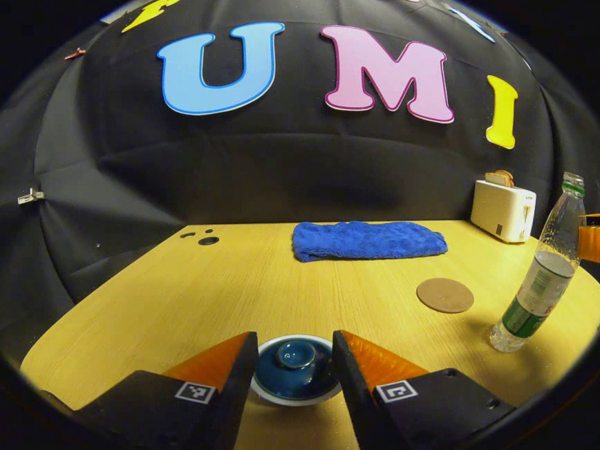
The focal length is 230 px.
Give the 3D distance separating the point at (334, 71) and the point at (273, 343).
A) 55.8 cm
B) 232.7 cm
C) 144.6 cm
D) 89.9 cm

A) 55.8 cm

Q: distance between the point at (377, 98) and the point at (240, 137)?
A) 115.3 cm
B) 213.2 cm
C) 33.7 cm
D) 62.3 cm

C) 33.7 cm

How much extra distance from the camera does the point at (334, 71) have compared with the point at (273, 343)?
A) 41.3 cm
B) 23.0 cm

B) 23.0 cm

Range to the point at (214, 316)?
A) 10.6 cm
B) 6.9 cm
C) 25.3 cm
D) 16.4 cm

C) 25.3 cm

